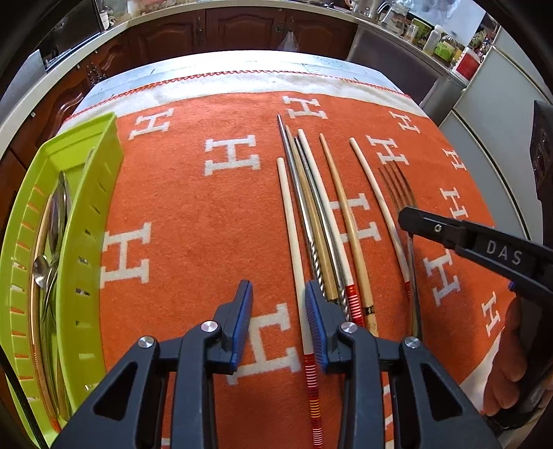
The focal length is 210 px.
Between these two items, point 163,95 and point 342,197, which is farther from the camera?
point 163,95

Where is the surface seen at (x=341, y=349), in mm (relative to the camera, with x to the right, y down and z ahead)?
(26, 45, 71)

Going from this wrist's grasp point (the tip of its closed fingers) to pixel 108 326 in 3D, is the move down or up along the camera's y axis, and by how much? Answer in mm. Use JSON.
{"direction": "down", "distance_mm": 26}

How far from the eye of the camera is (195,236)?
131mm

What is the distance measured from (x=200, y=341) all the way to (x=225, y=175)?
0.120 meters

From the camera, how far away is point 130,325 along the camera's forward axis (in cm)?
10.1

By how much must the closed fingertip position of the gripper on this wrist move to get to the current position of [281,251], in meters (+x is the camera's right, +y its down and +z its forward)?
(0.004, -0.023, 0.004)

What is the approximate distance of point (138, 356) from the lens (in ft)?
0.182

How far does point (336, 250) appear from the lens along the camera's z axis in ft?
0.452

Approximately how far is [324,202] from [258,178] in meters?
0.052

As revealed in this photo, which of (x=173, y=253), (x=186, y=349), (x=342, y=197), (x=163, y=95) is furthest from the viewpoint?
(x=163, y=95)

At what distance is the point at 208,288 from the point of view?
0.119 m

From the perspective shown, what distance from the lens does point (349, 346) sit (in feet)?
0.234

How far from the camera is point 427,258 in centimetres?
14.9

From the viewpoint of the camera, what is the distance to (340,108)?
0.218 metres

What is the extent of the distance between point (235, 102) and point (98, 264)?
20.2 centimetres

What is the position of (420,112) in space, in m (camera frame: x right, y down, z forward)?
(0.268, -0.223, 0.276)

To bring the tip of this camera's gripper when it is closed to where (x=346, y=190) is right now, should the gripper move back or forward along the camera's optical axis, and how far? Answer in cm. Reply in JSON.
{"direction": "forward", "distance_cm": 3.3}

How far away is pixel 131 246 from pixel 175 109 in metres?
0.157

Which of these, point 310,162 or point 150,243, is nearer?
point 150,243

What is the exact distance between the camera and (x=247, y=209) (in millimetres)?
144

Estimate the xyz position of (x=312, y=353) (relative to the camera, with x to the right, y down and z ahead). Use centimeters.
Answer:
(2.2, 7.0, 11.0)

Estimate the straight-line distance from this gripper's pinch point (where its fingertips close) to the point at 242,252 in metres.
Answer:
0.031

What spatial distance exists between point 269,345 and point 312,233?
0.251 feet

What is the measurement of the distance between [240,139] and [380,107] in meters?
0.221

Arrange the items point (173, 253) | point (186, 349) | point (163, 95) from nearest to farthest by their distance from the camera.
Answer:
point (186, 349) < point (173, 253) < point (163, 95)
